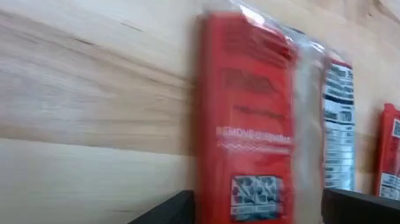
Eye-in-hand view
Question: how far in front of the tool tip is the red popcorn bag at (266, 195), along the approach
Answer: 0.6 centimetres.

